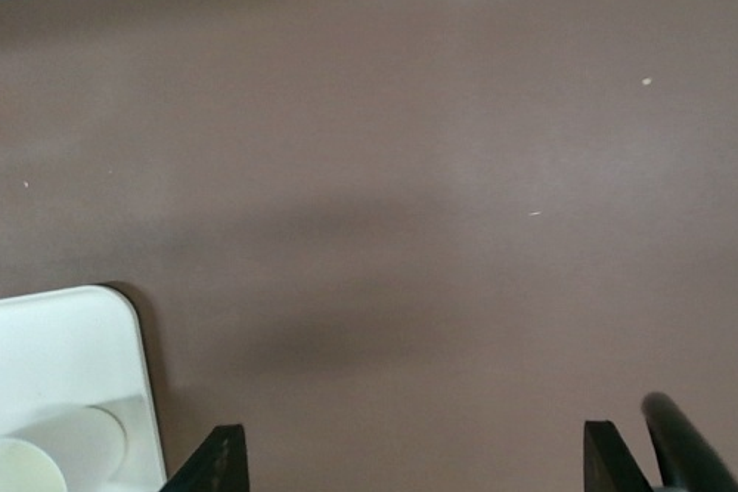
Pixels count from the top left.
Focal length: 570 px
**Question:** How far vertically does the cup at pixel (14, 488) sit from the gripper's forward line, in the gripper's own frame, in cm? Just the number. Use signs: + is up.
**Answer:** -13.2

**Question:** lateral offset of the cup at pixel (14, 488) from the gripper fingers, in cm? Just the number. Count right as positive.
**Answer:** -26.7

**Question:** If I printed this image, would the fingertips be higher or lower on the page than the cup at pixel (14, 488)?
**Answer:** higher

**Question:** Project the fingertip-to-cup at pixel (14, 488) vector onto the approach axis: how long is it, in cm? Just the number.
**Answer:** 18.6

